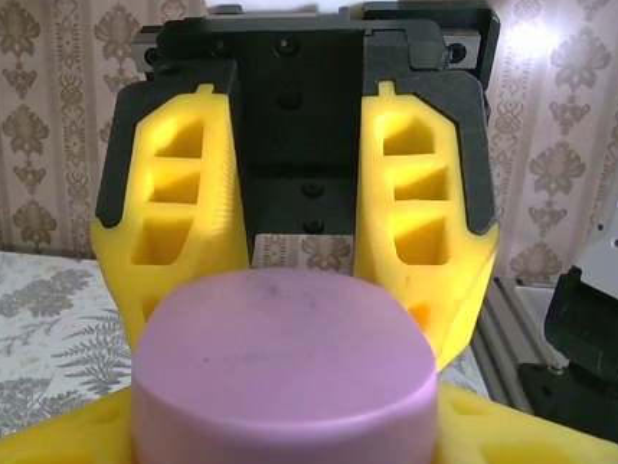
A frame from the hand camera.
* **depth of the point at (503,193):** 740 mm
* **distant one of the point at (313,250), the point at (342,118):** the point at (313,250)
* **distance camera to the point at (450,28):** 147 mm
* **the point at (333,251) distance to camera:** 780 mm
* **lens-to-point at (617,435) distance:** 448 mm
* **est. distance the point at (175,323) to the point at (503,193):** 719 mm
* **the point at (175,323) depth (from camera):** 76 mm
